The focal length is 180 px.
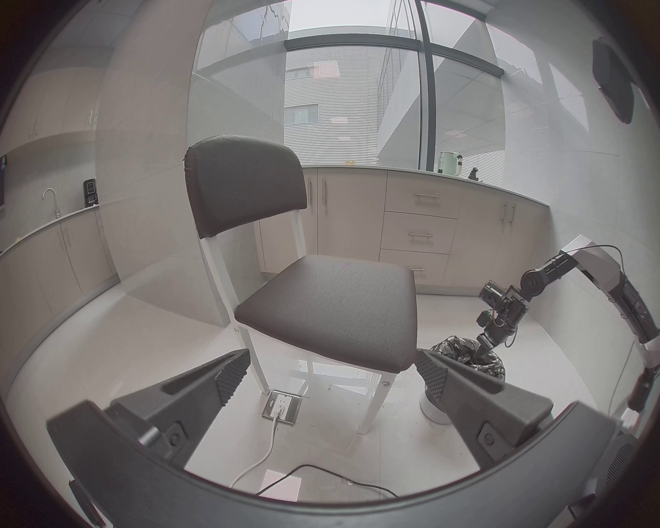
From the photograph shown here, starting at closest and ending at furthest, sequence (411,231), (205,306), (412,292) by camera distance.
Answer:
(412,292) < (205,306) < (411,231)

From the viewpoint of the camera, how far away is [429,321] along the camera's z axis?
919 mm

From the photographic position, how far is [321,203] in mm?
969

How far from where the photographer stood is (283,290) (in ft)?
1.34

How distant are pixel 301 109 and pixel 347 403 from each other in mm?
1922

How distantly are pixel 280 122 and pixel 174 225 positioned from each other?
1.13 metres

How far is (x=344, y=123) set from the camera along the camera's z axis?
1.21 m

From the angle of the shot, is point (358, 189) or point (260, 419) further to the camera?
point (358, 189)

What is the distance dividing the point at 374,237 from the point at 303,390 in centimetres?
84.6

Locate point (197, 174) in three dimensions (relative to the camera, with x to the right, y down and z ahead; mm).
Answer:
(-210, -146, 226)

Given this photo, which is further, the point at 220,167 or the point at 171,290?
the point at 171,290

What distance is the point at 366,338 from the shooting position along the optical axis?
281 mm

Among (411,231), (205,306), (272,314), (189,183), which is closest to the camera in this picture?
(189,183)

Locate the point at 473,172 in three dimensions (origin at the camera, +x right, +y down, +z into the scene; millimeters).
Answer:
(1126, -717, 1030)

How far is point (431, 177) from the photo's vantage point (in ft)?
2.67

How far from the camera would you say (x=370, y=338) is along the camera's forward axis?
282 millimetres

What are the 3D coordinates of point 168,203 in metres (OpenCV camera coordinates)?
(-0.680, -0.261, 0.574)

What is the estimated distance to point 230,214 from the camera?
0.984 ft

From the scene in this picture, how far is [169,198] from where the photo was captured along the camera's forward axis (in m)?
0.56

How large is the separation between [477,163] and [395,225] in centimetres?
109.5

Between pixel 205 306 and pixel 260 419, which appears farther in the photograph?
pixel 205 306

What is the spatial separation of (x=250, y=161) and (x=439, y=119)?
4.958ft

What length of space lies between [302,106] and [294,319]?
5.417ft
